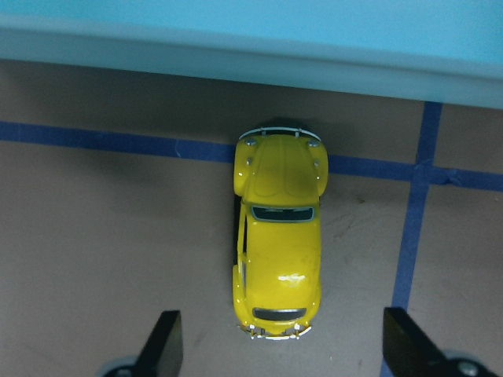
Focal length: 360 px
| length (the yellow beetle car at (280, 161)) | 115 millimetres |
